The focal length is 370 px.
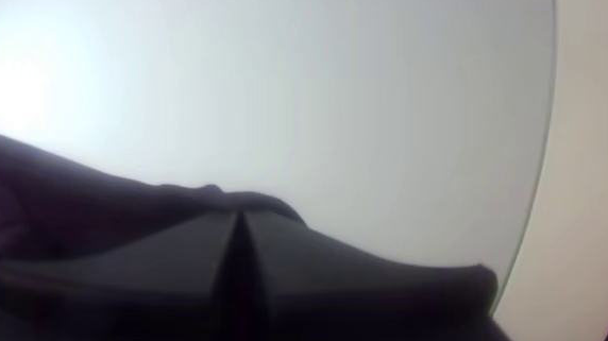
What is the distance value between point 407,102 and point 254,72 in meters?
0.349

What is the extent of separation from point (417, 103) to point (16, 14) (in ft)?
3.760

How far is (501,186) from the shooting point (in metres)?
0.807

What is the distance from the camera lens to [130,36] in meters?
0.767

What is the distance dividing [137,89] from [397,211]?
66.3 centimetres

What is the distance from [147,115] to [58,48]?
13.41 inches

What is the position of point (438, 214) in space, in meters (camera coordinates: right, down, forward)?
(0.315, 0.107, 0.810)

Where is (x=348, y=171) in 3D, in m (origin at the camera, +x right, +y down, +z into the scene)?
(0.097, 0.003, 0.799)

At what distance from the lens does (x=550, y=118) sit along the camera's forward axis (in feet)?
2.578

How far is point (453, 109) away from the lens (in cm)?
79.0

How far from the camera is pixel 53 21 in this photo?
2.501 ft

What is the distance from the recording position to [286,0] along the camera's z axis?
761mm

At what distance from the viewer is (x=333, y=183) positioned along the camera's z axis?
0.801m

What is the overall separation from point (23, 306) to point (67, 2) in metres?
1.047

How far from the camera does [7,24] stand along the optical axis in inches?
30.06

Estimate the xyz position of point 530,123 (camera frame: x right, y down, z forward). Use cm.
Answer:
(58.0, -9.3, 79.0)

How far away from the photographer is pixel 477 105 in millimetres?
789

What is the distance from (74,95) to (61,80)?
0.066 meters
